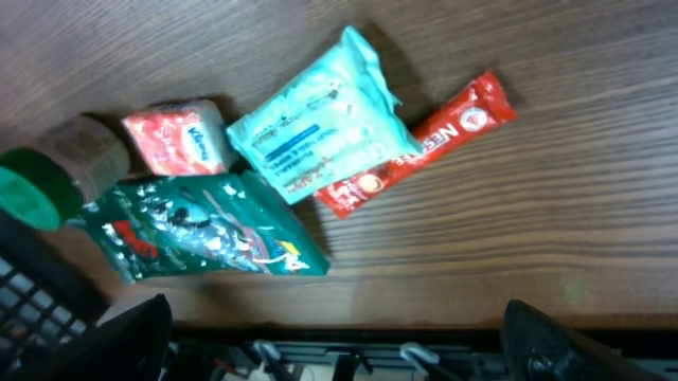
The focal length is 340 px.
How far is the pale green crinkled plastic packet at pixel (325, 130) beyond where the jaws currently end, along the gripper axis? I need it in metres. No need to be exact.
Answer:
Around 0.15 m.
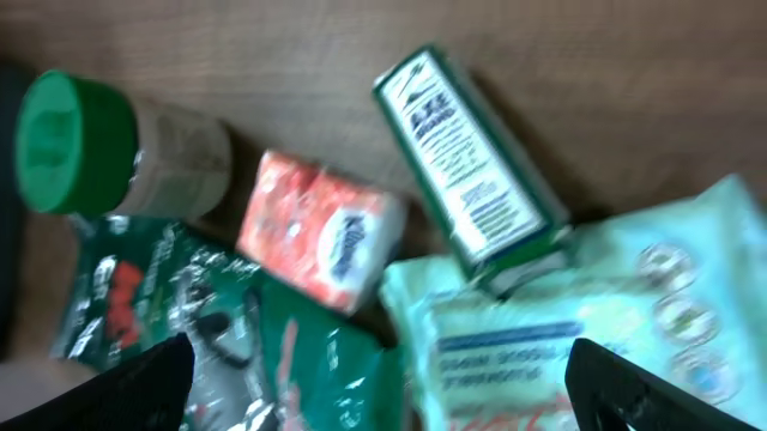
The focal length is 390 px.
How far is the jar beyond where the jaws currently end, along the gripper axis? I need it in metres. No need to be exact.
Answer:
Around 0.10 m.
